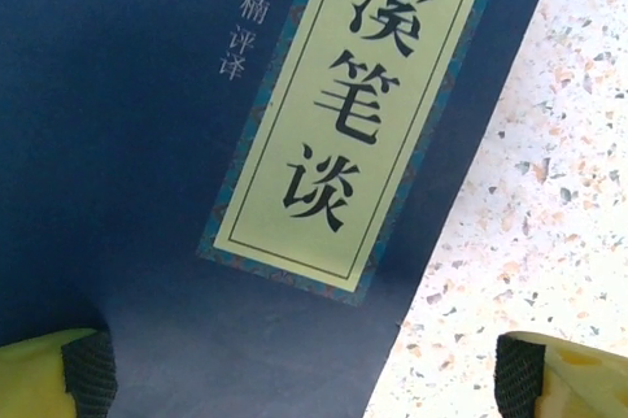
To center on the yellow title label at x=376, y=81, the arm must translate right.
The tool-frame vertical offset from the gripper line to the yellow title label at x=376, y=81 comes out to 4.3 centimetres up.
